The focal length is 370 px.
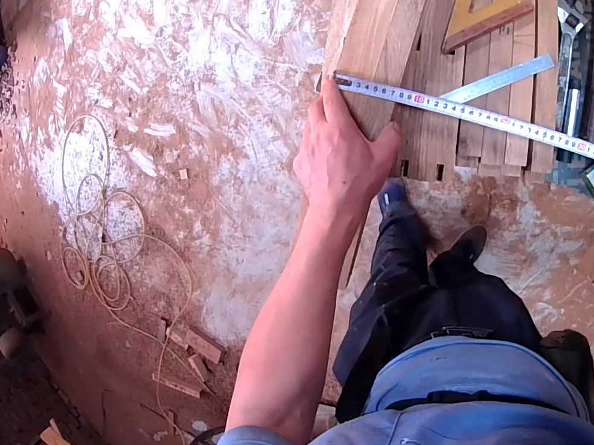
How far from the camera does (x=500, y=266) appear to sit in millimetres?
1127

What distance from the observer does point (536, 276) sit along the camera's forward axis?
3.609 feet

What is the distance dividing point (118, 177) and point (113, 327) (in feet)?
2.63

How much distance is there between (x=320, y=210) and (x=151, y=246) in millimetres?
1397

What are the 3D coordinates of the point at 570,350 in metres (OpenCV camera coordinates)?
(0.362, 0.195, 0.387)

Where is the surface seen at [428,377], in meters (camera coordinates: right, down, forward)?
(0.125, 0.164, 0.341)

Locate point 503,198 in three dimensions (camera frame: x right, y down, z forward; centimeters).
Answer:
(67.9, -7.4, 108.2)

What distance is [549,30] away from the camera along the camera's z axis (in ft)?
1.14

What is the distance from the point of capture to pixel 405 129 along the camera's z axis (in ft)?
1.44

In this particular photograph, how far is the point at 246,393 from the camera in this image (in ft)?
1.03

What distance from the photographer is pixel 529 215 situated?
3.498ft

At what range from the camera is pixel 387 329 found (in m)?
0.52

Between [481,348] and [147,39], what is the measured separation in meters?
1.61

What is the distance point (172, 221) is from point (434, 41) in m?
1.34

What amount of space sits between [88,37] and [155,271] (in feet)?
3.82

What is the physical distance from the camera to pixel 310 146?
0.38 m

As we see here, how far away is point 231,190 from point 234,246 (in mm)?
217

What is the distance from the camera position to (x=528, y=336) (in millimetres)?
443
